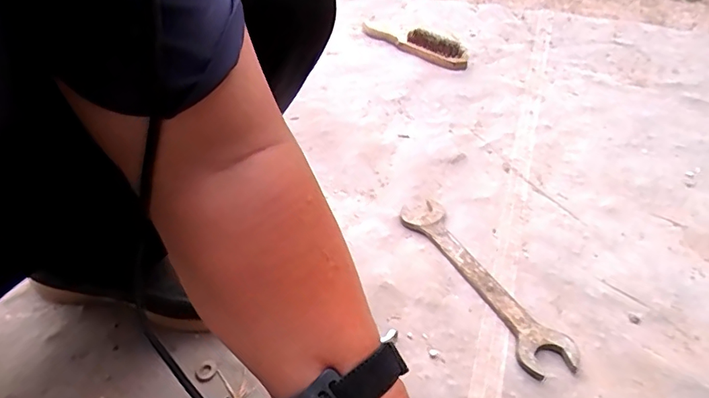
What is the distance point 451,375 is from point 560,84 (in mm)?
617

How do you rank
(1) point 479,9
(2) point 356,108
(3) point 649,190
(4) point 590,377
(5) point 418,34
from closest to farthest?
(4) point 590,377
(3) point 649,190
(2) point 356,108
(5) point 418,34
(1) point 479,9

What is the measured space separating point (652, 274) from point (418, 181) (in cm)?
30.8

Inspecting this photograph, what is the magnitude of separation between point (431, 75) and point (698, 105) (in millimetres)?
441

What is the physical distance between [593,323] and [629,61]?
25.99 inches

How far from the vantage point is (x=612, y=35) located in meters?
1.053

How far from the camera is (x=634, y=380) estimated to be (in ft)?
1.611

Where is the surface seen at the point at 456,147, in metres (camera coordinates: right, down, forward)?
(0.156, -0.079, 0.772)

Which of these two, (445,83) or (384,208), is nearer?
(384,208)

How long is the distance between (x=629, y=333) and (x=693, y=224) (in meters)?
0.201

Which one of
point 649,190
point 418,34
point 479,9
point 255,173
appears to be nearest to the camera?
point 255,173

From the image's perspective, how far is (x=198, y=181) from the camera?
0.843 feet

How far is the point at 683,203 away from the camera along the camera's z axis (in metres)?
0.656

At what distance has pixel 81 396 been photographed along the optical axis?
1.657 ft

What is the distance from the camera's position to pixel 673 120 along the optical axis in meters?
0.798

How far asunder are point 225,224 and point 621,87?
85.4 cm

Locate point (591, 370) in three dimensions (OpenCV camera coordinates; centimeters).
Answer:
(23.6, 17.0, 50.3)

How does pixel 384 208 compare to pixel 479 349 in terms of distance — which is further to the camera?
pixel 384 208

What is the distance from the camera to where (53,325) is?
563 mm

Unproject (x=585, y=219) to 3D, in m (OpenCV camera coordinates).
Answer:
(0.298, 0.026, 0.652)

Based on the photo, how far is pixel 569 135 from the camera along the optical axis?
774 mm

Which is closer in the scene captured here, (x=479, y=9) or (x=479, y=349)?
(x=479, y=349)

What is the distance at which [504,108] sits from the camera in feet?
2.786
